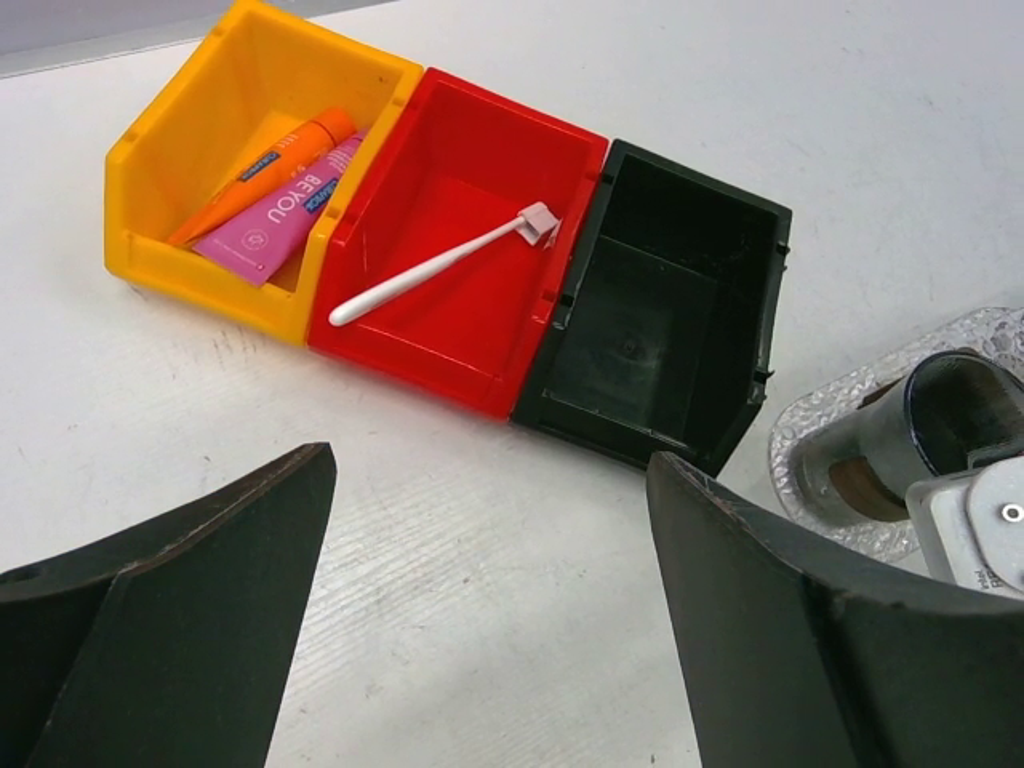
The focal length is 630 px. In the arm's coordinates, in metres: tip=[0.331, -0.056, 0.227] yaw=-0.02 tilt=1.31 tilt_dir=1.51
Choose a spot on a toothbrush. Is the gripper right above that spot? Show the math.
Toothbrush: at (535, 220)
Spot straight below the gripper: (437, 582)
Error right in the picture ≈ 0.050 m
Error up in the picture ≈ 0.235 m
Picture right, in the arm's axes = (cos(yaw), sin(yaw)) = (cos(-0.02), sin(-0.02)) = (1.000, -0.020)
Picture up, in the arm's axes = (-sin(yaw), cos(yaw)) = (0.020, 1.000)
Move = error right × picture right + error up × picture up = 0.050 × (1.000, -0.020) + 0.235 × (0.020, 1.000) = (0.055, 0.234) m
Target = tip + move = (0.331, -0.056) + (0.055, 0.234) = (0.386, 0.178) m
Distance to move = √(0.055² + 0.234²) = 0.240 m
Lined up (within 0.02 m)? 0.240 ≥ 0.02, so no
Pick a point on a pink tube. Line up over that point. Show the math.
Pink tube: at (253, 240)
Spot straight below the gripper: (437, 582)
Error right in the picture ≈ -0.118 m
Error up in the picture ≈ 0.177 m
Picture right, in the arm's axes = (cos(yaw), sin(yaw)) = (cos(-0.02), sin(-0.02)) = (1.000, -0.020)
Picture up, in the arm's axes = (-sin(yaw), cos(yaw)) = (0.020, 1.000)
Move = error right × picture right + error up × picture up = -0.118 × (1.000, -0.020) + 0.177 × (0.020, 1.000) = (-0.114, 0.179) m
Target = tip + move = (0.331, -0.056) + (-0.114, 0.179) = (0.217, 0.123) m
Distance to move = √((-0.114)² + 0.179²) = 0.212 m
Already lined up (within 0.02 m)? 0.212 ≥ 0.02, so no
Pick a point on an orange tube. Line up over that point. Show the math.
Orange tube: at (328, 128)
Spot straight below the gripper: (437, 582)
Error right in the picture ≈ -0.091 m
Error up in the picture ≈ 0.277 m
Picture right, in the arm's axes = (cos(yaw), sin(yaw)) = (cos(-0.02), sin(-0.02)) = (1.000, -0.020)
Picture up, in the arm's axes = (-sin(yaw), cos(yaw)) = (0.020, 1.000)
Move = error right × picture right + error up × picture up = -0.091 × (1.000, -0.020) + 0.277 × (0.020, 1.000) = (-0.085, 0.279) m
Target = tip + move = (0.331, -0.056) + (-0.085, 0.279) = (0.246, 0.223) m
Distance to move = √((-0.085)² + 0.279²) = 0.292 m
Already lined up (within 0.02 m)? 0.292 ≥ 0.02, so no
